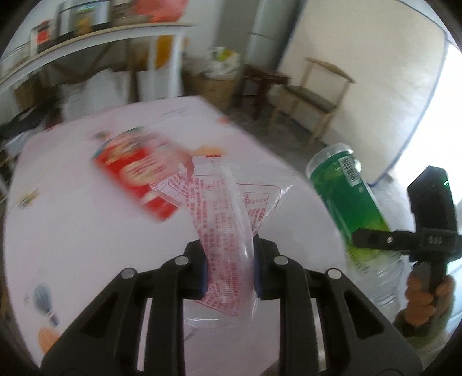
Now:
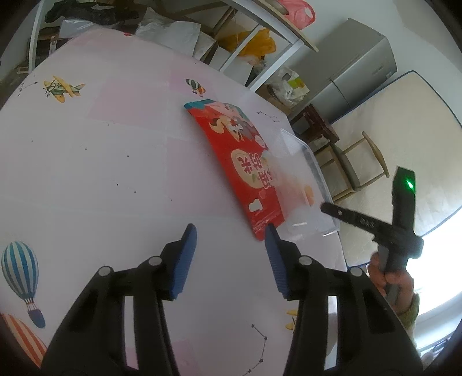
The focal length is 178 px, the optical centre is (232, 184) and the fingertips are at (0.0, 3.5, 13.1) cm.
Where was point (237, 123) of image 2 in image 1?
[132, 142]
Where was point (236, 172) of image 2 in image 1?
[127, 182]
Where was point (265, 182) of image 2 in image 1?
[160, 172]
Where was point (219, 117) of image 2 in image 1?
[115, 149]
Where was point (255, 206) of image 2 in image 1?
[148, 198]
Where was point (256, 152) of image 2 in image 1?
[152, 152]
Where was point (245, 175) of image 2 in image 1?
[136, 179]
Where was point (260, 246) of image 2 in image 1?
[160, 226]
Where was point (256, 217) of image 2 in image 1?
[152, 205]
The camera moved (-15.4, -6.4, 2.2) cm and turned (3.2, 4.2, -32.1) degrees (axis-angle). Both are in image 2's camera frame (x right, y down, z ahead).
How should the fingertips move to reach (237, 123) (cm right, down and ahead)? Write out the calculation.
Match in image 1: (132, 142)
Lens distortion: too large to triangulate
Depth by eye: about 26.0 cm
Right of the camera: about 0.9 cm
Down from the camera: about -9.1 cm
From the fingertips = (right, down, depth) - fingertips = (0.9, -9.1, 26.0) - (0.0, 3.5, 13.1) = (0.9, -12.6, 12.9) cm
Would closing now pinch that exact spot? no
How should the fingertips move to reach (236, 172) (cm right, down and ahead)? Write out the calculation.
Match in image 1: (127, 182)
Lens distortion: too large to triangulate
Depth by eye: about 20.1 cm
Right of the camera = (x - centre x) * depth / focal length = (236 - 232) * 20.1 / 178 = 0.5 cm
Down from the camera = (y - centre y) * depth / focal length = (172 - 184) * 20.1 / 178 = -1.4 cm
From the fingertips = (right, down, depth) - fingertips = (0.5, -1.4, 20.1) - (0.0, 3.5, 13.1) = (0.5, -4.9, 7.0) cm
Would closing now pinch that exact spot? no
